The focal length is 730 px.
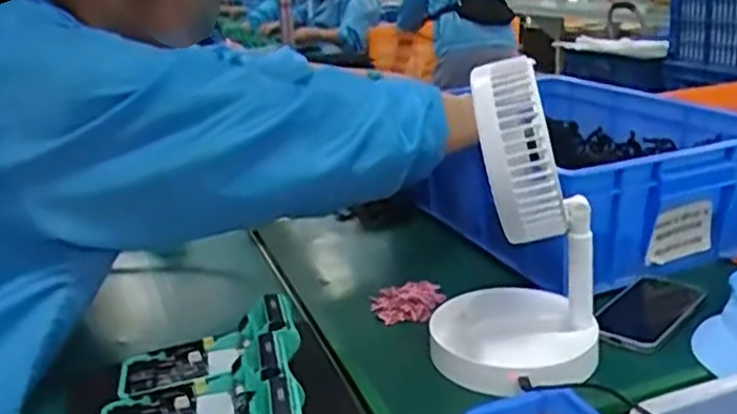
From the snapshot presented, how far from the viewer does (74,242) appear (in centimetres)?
63.5

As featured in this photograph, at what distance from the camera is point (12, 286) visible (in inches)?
25.16

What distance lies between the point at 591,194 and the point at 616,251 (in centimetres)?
8.1

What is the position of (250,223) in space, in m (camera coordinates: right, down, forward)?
(-0.114, 0.016, 0.706)

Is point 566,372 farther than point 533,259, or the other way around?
point 533,259

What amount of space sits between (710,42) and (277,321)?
4.341ft

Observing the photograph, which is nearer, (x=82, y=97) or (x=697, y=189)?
(x=82, y=97)

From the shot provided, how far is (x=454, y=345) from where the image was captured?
70.9 centimetres

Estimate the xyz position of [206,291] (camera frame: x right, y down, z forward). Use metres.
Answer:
(-0.257, 0.134, 1.154)

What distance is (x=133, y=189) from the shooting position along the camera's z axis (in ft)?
2.116

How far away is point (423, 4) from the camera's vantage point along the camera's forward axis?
2161mm

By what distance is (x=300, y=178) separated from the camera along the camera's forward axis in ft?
2.148

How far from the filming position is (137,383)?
68.6 centimetres

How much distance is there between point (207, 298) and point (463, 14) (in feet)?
4.404

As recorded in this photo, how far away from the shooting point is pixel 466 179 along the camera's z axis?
836 millimetres

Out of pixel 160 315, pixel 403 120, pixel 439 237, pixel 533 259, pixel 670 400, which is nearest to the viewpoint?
pixel 670 400

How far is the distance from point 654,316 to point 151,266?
66.3cm

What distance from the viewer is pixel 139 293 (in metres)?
1.110

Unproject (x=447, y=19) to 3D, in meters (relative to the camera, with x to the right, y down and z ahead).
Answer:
(0.234, -0.554, 2.154)

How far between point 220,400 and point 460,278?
403 mm

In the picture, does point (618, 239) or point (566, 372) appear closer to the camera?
point (566, 372)

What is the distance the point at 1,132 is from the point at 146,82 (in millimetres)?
113

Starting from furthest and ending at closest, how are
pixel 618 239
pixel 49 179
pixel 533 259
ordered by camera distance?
1. pixel 533 259
2. pixel 618 239
3. pixel 49 179
